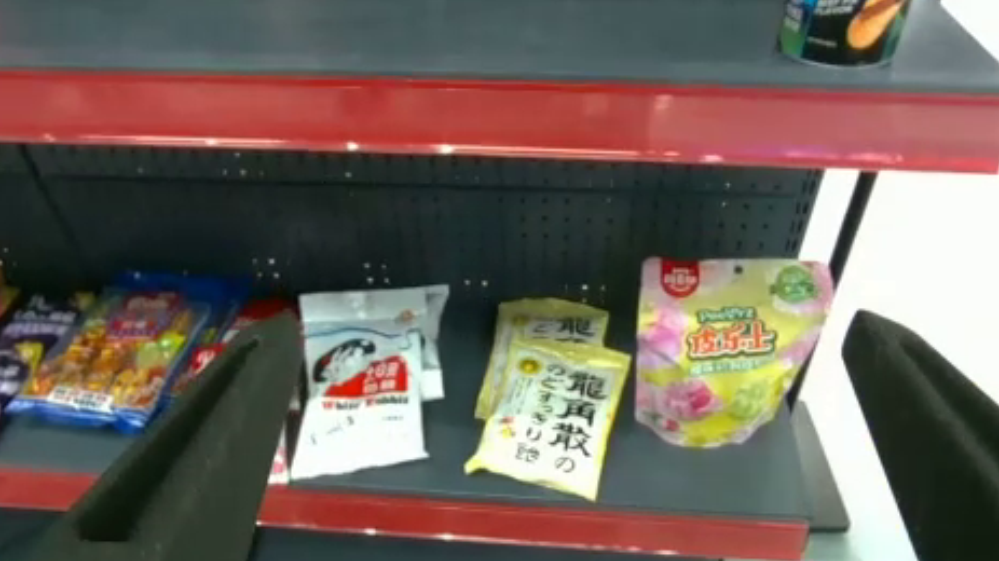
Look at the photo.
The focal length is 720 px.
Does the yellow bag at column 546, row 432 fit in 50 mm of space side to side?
No
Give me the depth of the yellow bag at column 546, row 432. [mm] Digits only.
735
